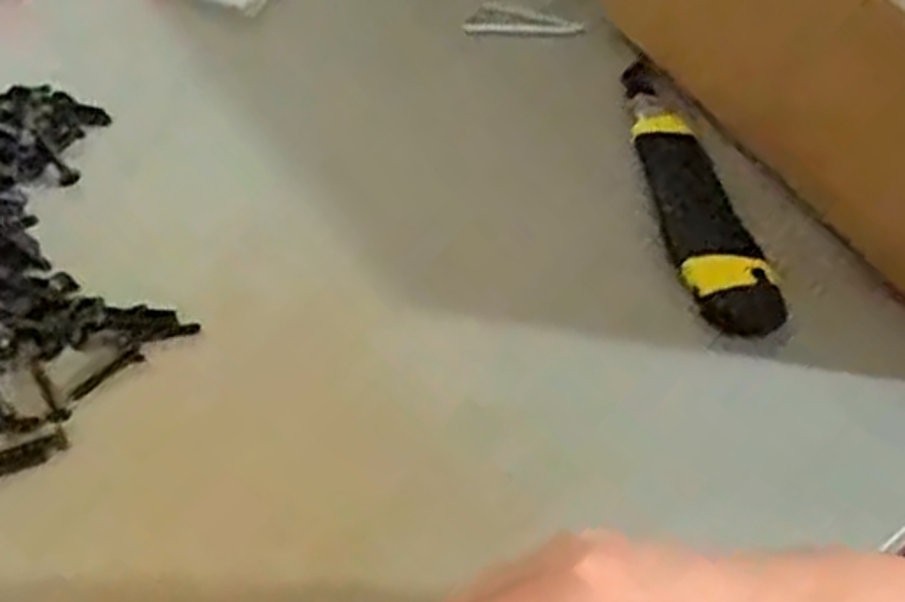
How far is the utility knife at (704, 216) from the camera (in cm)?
61.1
